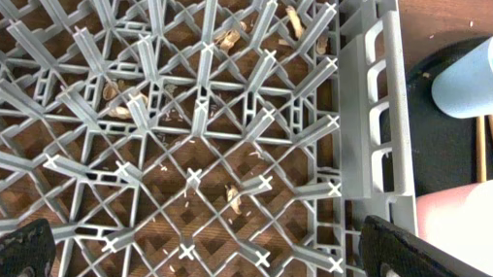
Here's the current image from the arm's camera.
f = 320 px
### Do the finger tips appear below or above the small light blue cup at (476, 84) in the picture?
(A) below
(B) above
(A)

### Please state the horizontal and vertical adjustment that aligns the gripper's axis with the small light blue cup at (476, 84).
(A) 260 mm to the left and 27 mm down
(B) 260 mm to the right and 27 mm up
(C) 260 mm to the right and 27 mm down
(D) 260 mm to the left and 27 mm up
(C)

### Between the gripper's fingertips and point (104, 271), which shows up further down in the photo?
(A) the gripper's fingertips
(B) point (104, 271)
(B)

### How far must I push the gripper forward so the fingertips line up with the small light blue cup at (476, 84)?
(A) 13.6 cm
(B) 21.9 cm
(B)

